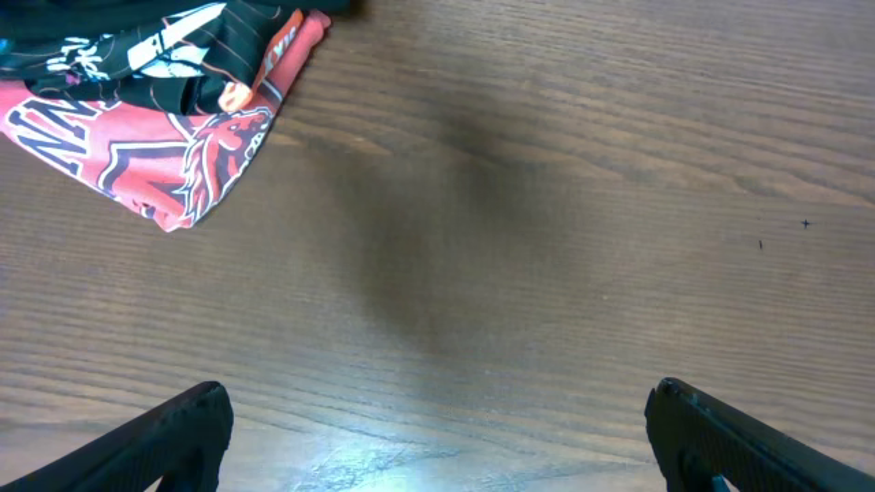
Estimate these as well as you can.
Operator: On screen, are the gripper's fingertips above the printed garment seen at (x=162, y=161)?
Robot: no
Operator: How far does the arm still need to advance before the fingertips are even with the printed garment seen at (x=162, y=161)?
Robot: 7.6 inches
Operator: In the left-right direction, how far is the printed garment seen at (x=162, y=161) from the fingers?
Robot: 6.7 inches left
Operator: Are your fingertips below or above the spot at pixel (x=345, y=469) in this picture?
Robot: above
